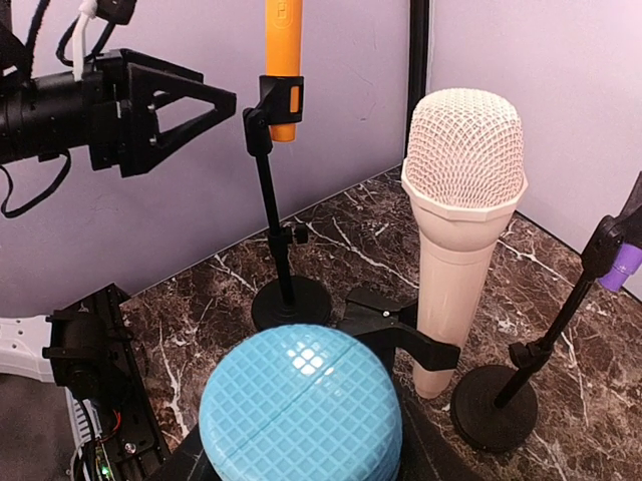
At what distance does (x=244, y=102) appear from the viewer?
1.684ft

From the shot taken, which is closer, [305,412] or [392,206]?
[305,412]

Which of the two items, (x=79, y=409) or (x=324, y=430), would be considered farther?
(x=79, y=409)

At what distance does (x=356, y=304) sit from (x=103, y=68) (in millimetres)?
225

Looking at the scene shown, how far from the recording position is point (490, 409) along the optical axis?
330 millimetres

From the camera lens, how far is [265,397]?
0.211 feet

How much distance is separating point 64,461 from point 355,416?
49.1cm

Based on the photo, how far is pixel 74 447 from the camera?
32.5cm

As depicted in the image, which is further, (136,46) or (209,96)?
(136,46)

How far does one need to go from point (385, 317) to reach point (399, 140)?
663mm

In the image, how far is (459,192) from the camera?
0.106 metres

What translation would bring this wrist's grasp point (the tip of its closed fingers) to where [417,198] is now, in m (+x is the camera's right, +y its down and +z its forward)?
(0.038, -0.067, 0.025)

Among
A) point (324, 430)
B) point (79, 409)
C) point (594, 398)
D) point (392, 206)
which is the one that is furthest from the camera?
point (392, 206)

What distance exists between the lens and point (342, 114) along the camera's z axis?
0.641 m

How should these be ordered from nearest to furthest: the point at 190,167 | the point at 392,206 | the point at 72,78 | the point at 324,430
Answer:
1. the point at 324,430
2. the point at 72,78
3. the point at 190,167
4. the point at 392,206

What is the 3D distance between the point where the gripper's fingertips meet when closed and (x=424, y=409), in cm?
33.3

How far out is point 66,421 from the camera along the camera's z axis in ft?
1.155

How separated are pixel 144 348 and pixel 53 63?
417mm

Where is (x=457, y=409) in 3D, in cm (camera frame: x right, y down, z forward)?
(16.9, 19.4, 34.1)

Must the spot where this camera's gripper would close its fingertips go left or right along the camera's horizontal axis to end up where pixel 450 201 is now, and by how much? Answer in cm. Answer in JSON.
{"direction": "right", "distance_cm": 4.7}

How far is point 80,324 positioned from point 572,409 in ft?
1.989

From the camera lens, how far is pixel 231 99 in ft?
0.742

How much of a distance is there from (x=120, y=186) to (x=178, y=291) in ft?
0.622

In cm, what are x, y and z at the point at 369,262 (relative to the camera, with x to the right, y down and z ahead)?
(9.1, 3.2, 53.9)

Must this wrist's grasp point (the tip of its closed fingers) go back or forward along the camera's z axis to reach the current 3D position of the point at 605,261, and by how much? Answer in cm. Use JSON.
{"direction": "forward", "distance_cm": 7.9}

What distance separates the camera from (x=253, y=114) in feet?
0.940

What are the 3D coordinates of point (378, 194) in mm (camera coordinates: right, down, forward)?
(131, -92, 665)
